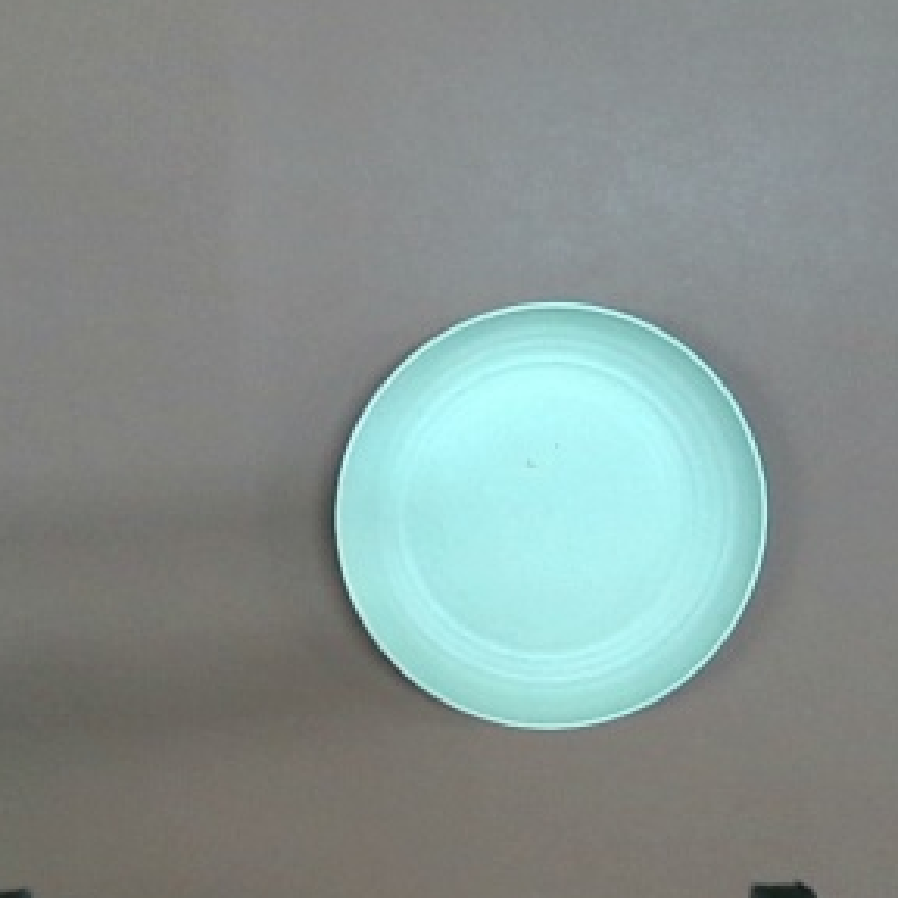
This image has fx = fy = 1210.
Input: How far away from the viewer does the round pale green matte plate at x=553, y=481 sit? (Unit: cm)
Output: 64.0 centimeters.
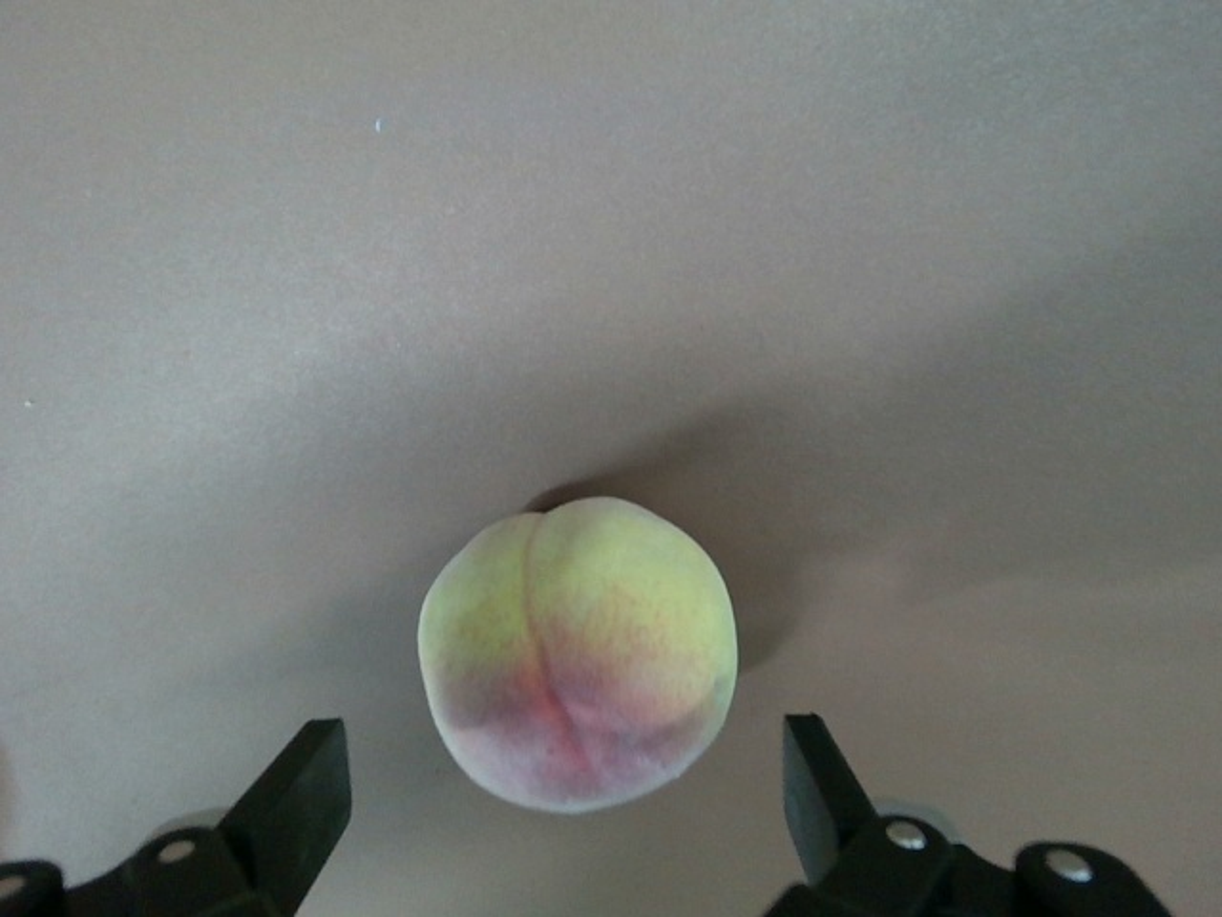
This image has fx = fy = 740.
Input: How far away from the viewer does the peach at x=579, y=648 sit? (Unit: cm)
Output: 15.9 centimeters.
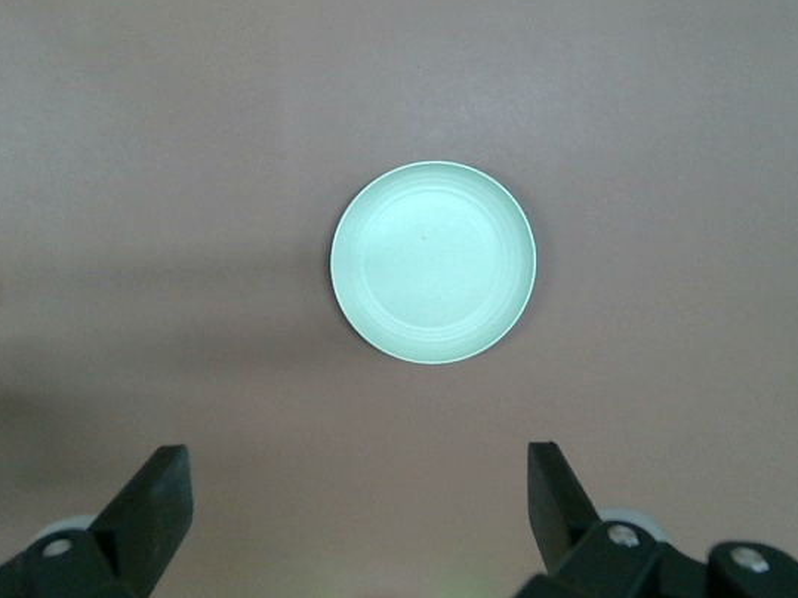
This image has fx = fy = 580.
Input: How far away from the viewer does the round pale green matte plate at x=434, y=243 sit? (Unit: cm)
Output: 63.8 centimeters.
